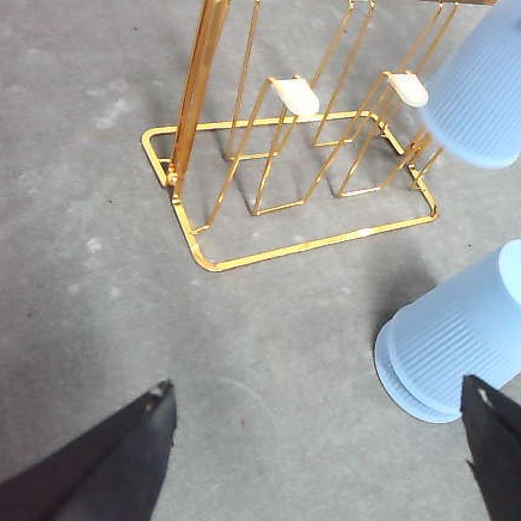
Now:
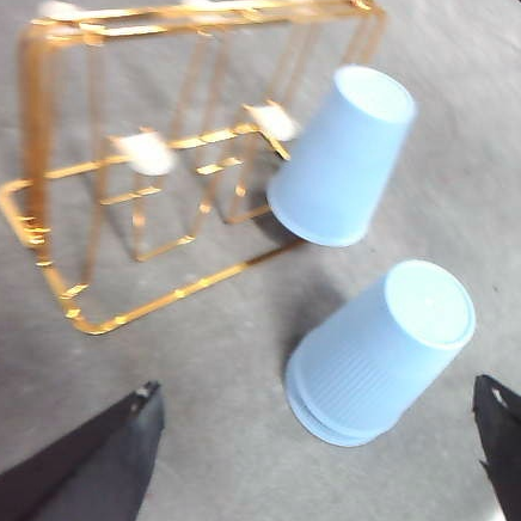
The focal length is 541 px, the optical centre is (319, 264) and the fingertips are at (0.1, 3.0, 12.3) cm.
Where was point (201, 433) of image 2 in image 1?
[294, 378]
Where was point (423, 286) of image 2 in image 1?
out of view
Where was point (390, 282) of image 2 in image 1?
[503, 254]
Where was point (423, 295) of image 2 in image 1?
out of view
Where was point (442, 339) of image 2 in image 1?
out of view
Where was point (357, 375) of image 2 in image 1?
[456, 345]
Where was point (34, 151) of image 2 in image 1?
[193, 88]
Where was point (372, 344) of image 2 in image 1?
[477, 314]
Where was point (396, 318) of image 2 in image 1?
[507, 288]
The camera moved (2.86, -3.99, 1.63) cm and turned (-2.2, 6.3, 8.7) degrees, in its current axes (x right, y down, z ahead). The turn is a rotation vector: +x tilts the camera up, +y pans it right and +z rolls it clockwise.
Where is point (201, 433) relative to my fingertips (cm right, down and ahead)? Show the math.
In image 1: (294, 378)
Lens distortion: small
With the camera's turn undone = (294, 378) rotated by (2.2, -6.3, -8.7) degrees = (251, 364)
Parallax in y = 364 − 433 = -69 px
Pixels from centre = 364 − 264 = 100 px
Depth = (focal length × move down − pixels from centre × move ahead) / parallax = (541 × (-3.99) − 100 × 1.63) / (-69) = (-2158.59 − 163) / (-69) = -2321.59 / (-69) = 33.6 cm
Right of the camera = (x − centre x) × depth / focal length = (201 − 319) × 33.6 / 541 = -7.3 cm
Down from the camera = (y − centre y) × depth / focal length = (433 − 264) × 33.6 / 541 = 10.5 cm
From the fingertips = (right, down, depth) − fingertips = (-7.3, 10.5, 33.6) − (0.1, 3.0, 12.3) = (-7.4, 7.5, 21.3) cm
Between the fingers? no
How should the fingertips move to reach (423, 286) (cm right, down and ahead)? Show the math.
In image 1: out of view, so can't triangulate
Depth by eye ≈ 30.1 cm
Right of the camera = (x − centre x) × depth / focal length = (423 − 319) × 30.1 / 541 = 5.8 cm
Down from the camera = (y − centre y) × depth / focal length = (286 − 264) × 30.1 / 541 = 1.2 cm
From the fingertips = (right, down, depth) − fingertips = (5.8, 1.2, 30.1) − (0.1, 3.0, 12.3) = (5.7, -1.8, 17.8) cm
Between the fingers? no
